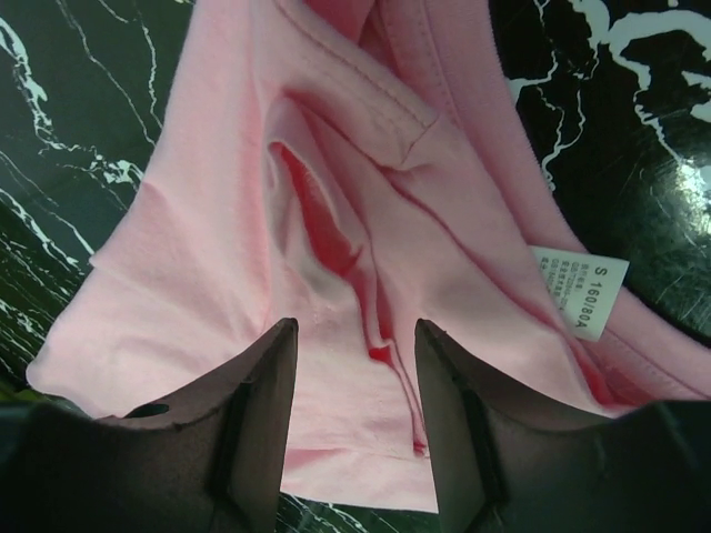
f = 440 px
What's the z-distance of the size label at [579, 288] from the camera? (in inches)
Maybe 5.0 inches.

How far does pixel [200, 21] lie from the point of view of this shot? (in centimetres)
Estimated at 12.7 centimetres.

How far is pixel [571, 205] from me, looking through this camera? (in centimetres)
Somewhere near 11.8 centimetres.

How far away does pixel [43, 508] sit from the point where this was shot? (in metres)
Roughly 0.036 metres from the viewpoint.

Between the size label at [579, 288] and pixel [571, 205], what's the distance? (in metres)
Estimated: 0.025 metres.

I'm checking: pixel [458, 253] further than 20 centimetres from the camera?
nope

